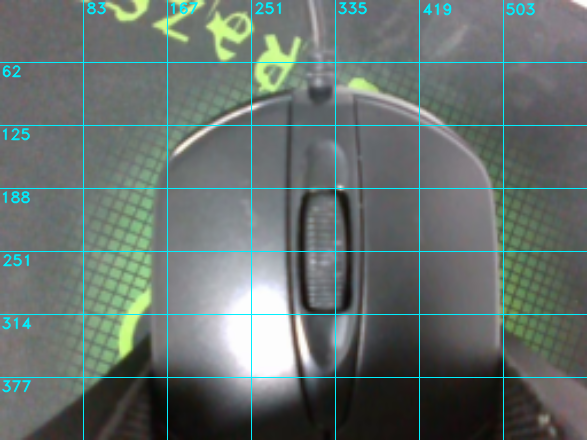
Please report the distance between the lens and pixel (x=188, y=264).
8.3 centimetres
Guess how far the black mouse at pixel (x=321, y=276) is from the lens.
8.0 centimetres
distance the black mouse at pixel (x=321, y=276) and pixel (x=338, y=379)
1.5 centimetres
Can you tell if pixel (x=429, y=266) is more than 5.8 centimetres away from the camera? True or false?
true
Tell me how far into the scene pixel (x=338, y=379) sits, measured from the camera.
7.8 centimetres
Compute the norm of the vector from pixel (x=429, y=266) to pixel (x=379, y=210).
1.1 centimetres
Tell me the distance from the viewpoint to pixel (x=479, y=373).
8.3 centimetres
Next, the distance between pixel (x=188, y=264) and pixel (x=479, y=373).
4.6 centimetres
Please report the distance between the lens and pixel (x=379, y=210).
8.2 centimetres
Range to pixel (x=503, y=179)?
17.5 centimetres
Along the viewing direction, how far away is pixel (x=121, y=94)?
16.6 centimetres
